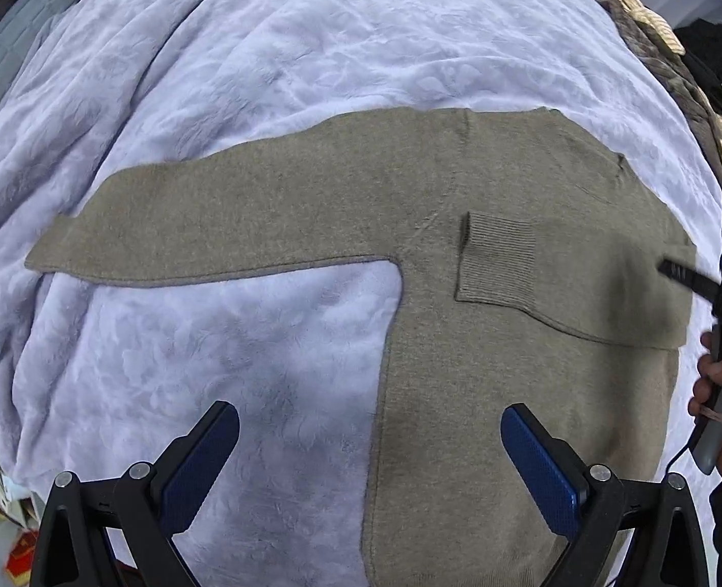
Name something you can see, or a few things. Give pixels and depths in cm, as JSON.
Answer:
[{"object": "lavender embossed bedspread", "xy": [211, 68], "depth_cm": 27.0}, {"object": "taupe knit sweater", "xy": [466, 373], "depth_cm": 24.2}]

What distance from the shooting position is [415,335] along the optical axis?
0.245m

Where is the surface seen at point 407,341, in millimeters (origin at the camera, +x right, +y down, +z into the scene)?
(37, 38, 244)

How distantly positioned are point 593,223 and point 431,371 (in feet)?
0.793

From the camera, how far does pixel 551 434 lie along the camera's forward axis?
0.773 feet

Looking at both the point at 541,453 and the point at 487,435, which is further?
the point at 487,435

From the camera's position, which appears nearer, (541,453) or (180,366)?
(541,453)

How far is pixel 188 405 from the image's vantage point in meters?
0.229

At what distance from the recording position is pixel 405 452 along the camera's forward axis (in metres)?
0.229

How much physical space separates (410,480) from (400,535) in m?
0.059

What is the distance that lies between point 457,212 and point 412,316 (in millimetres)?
99

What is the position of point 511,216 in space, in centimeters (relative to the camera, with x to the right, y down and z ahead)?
(13.8, -7.2, 25.9)

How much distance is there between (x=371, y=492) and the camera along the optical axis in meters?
0.224

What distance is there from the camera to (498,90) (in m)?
0.285

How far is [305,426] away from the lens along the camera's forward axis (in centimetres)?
23.3

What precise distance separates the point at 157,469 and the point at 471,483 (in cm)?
25.2

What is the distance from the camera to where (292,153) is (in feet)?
0.843
